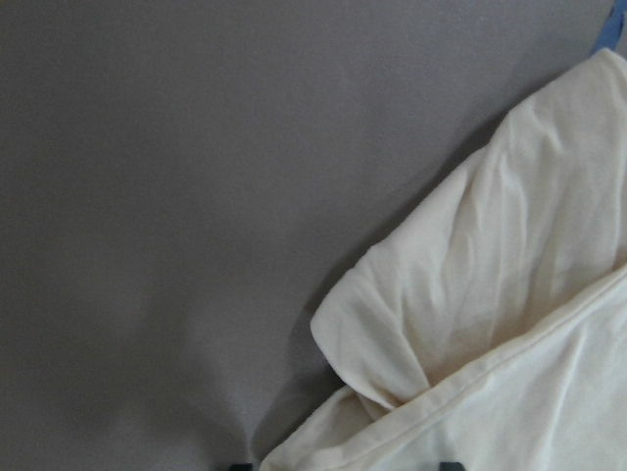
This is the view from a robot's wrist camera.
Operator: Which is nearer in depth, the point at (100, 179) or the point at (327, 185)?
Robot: The point at (100, 179).
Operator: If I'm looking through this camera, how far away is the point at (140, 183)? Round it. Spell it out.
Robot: Five inches.
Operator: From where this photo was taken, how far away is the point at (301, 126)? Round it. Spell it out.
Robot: Six inches.
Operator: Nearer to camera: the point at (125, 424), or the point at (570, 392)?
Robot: The point at (125, 424).
